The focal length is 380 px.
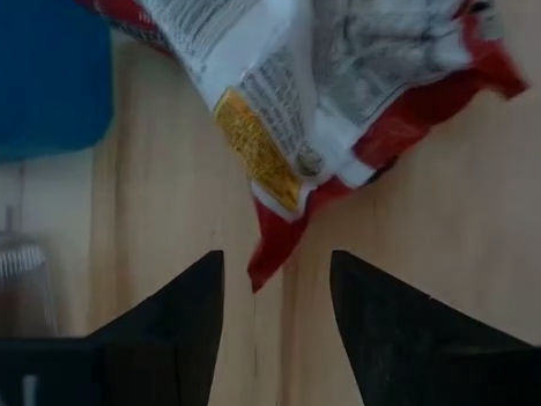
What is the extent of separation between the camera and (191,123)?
15.5cm

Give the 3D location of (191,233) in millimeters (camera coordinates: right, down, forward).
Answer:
(-33, 12, 154)

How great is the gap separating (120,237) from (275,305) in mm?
75

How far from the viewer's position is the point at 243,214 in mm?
149

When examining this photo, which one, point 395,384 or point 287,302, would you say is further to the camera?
point 287,302

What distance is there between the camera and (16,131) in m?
0.12

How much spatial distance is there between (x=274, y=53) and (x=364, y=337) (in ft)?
0.23

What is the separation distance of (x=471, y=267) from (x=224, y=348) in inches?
3.77

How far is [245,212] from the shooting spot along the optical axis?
149 mm

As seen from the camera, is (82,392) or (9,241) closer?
(82,392)

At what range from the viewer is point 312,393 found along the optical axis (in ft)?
0.46

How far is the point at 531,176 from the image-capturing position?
0.13m

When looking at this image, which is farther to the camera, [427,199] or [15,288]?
[15,288]

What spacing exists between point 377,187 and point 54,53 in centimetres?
12.9

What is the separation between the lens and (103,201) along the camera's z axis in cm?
16.5

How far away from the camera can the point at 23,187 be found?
17.7cm

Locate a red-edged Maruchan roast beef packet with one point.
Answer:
(341,98)

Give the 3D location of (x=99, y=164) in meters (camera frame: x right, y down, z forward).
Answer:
(-0.078, -0.017, 0.166)
